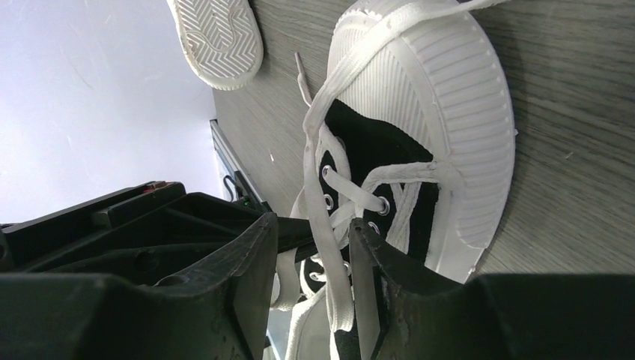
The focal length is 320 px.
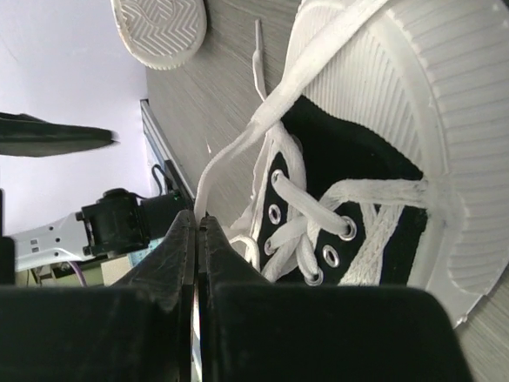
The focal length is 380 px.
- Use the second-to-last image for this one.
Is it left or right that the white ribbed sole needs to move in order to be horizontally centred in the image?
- left
